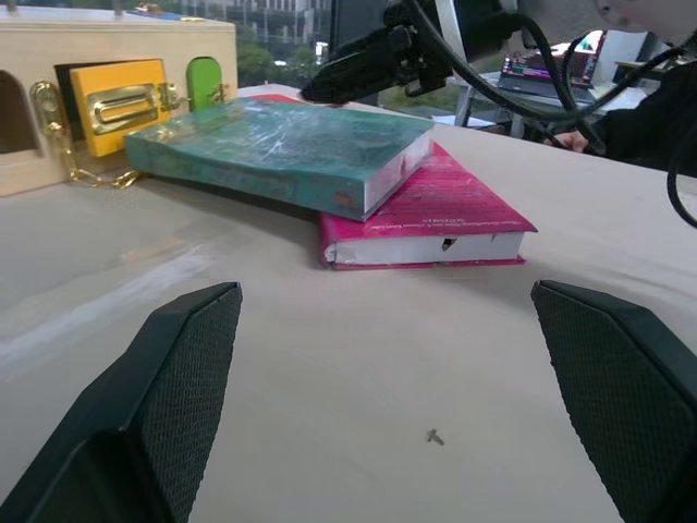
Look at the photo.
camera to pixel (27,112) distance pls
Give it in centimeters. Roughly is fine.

33 centimeters

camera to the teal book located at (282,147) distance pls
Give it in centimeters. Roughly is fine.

36 centimeters

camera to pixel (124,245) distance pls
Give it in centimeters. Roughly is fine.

29 centimeters

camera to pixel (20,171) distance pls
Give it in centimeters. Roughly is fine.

34 centimeters

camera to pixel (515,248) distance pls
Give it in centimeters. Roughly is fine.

32 centimeters

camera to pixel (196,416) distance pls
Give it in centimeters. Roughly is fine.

7 centimeters

